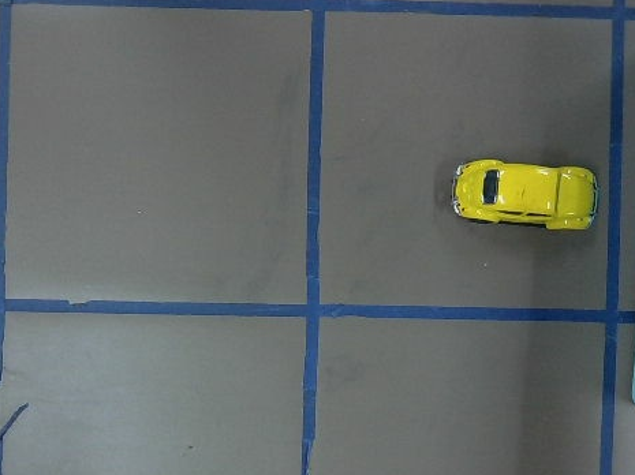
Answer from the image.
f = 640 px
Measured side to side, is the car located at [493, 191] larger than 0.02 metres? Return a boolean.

true

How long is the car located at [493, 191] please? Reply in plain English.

The span of the car located at [493, 191] along its longest direction is 0.110 metres.

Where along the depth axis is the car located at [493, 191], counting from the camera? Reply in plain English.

The car located at [493, 191] lies at roughly 0.469 metres from the camera.

